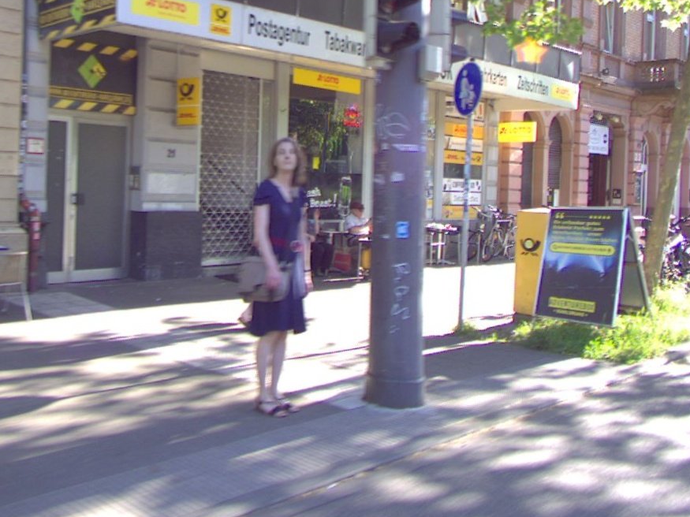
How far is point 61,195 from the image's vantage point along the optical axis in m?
10.1

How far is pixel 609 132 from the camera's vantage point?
23.8 m

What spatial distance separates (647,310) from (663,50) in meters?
18.5

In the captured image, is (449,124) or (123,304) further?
(449,124)

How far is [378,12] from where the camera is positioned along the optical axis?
527cm

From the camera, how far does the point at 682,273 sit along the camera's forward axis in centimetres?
1313

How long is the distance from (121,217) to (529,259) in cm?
549

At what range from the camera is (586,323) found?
917cm

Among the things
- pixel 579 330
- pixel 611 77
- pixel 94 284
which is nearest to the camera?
pixel 579 330

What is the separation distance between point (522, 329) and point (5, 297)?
598 cm

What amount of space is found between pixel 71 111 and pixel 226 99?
12.8 ft

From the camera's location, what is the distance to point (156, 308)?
29.4 feet

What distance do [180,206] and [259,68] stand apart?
2685mm

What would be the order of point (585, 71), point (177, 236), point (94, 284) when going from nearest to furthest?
point (94, 284)
point (177, 236)
point (585, 71)

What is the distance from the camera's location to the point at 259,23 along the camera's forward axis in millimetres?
9832

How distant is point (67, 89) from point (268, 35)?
110 inches

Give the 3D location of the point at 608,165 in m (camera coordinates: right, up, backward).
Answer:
(7.49, 2.68, -24.59)

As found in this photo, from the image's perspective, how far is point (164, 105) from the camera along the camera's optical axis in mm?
11006

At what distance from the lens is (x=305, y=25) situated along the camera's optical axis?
1052cm

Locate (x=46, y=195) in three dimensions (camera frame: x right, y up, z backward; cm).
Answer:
(-397, 78, -997)

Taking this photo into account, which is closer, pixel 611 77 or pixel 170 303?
pixel 170 303

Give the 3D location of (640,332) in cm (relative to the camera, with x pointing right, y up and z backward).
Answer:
(282, -67, -849)

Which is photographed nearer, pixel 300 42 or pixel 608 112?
pixel 300 42
